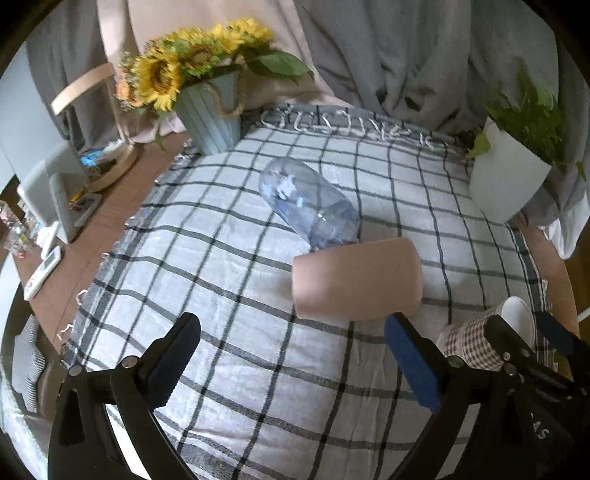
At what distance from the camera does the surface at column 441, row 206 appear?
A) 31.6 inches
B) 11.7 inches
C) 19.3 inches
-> B
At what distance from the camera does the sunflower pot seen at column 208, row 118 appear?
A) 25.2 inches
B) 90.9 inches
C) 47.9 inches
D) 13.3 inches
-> D
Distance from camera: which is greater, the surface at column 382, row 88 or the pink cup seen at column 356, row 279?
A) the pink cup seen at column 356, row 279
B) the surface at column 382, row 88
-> B
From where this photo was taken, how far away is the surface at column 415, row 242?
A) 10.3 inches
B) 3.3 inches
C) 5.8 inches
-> A
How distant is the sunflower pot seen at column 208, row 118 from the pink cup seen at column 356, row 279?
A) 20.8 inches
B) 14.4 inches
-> B
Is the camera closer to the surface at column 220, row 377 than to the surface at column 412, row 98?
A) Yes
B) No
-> A
